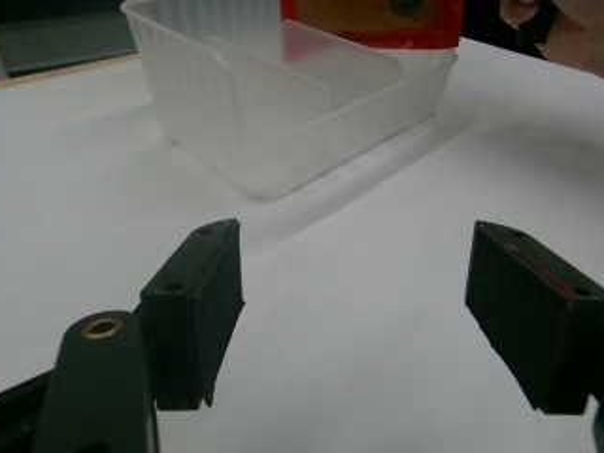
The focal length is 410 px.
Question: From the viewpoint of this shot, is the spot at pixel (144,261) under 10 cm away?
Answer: No.

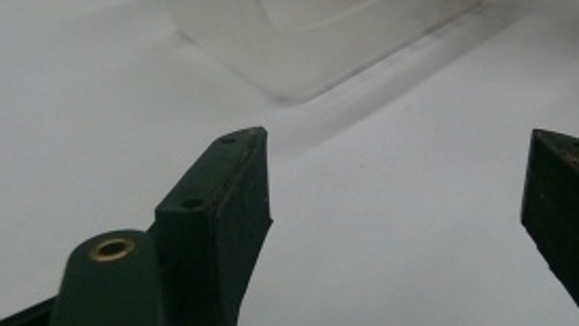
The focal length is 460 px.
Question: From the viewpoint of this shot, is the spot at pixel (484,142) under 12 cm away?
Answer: No.

